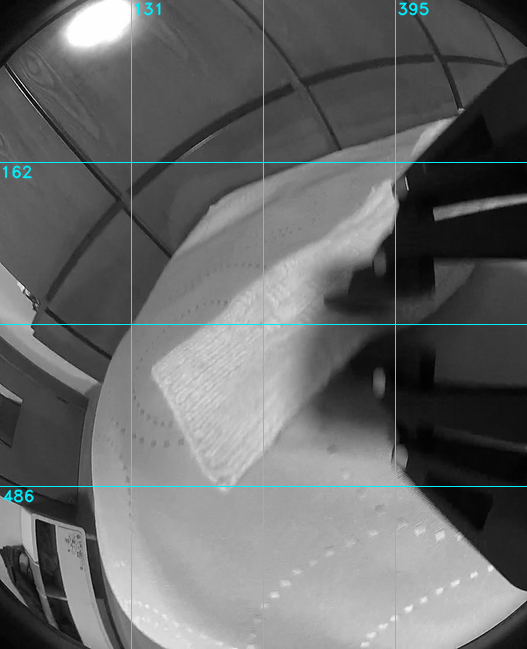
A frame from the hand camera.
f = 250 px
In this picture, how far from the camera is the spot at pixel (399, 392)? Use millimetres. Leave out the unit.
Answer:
68
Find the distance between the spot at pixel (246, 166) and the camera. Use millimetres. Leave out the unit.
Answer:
368
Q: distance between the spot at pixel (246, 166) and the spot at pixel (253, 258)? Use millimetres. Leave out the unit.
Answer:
277
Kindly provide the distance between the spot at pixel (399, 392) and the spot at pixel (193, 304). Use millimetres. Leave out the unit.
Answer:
161
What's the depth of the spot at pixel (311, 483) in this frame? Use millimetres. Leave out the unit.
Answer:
80
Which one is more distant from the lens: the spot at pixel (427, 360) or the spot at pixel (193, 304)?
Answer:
spot at pixel (193, 304)
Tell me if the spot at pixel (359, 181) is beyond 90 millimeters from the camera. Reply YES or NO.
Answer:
YES
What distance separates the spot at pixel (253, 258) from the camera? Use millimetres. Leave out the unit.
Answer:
202
